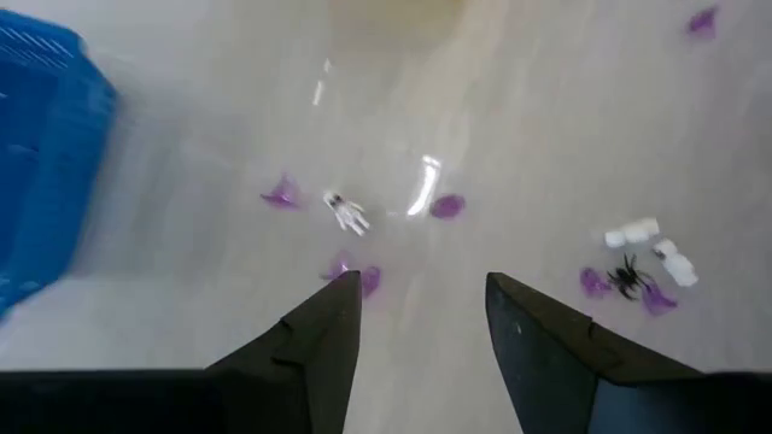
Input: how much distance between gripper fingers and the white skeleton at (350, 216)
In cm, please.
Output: 15.9 centimeters
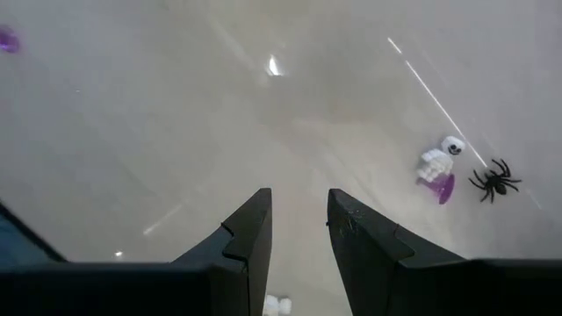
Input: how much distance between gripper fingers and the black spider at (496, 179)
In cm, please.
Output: 17.0 centimeters
